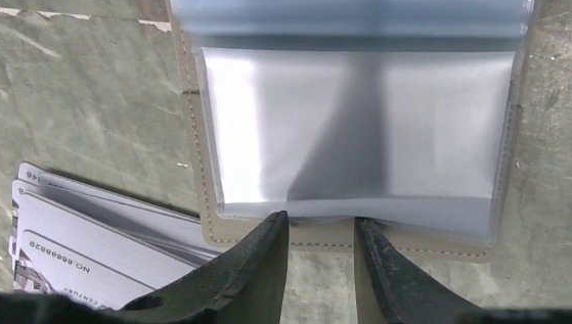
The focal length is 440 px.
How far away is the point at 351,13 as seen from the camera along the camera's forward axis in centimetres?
11.8

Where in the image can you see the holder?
(398,241)

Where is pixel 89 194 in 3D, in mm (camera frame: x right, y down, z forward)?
(-74, 13, 178)

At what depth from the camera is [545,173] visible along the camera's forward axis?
13.2cm

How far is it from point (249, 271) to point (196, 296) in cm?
1.6

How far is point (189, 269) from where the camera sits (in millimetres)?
172

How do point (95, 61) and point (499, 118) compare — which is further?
point (95, 61)

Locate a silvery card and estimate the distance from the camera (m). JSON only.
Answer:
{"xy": [356, 133], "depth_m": 0.135}

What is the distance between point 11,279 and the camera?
217 millimetres

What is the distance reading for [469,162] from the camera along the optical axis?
5.10 inches

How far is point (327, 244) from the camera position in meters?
0.16

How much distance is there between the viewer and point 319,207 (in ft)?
0.49

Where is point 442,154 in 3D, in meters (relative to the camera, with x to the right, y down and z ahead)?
(0.048, -0.002, 0.131)

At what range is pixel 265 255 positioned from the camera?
0.345 ft

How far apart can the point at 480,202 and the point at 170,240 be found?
0.379 feet

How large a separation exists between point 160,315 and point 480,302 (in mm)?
135

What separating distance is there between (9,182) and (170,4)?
10.6 centimetres

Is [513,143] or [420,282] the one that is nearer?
[420,282]

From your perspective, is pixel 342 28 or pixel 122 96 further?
pixel 122 96
